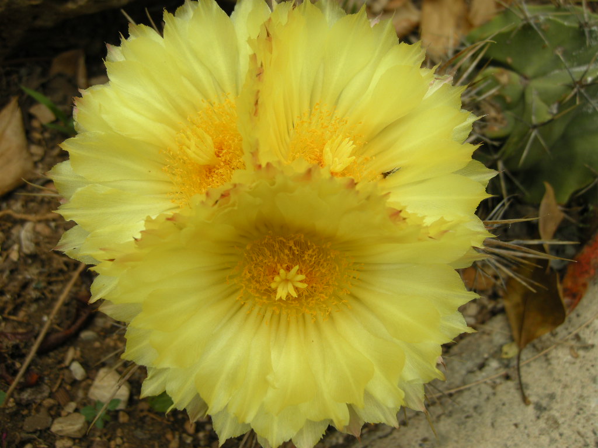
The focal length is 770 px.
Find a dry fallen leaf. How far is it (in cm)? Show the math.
Pixel: (533, 306)
Opposite edges: (521, 348), (545, 268)
Size in pixels = sqrt((545 - 521)**2 + (348 - 268)**2) = 84 px
Real size ~ 2.0 cm
Distance from the camera = focal length * real size / size in pixels = 770 * 2.0 / 84 = 18.3 cm
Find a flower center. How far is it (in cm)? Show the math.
Pixel: (294, 275)
Opposite edges: (234, 269), (353, 281)
Size in pixels = sqrt((353 - 234)**2 + (281 - 269)**2) = 120 px
Real size ~ 2.3 cm
Distance from the camera = focal length * real size / size in pixels = 770 * 2.3 / 120 = 14.8 cm
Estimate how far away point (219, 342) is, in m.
0.142
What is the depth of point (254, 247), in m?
0.145
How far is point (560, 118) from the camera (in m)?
0.171
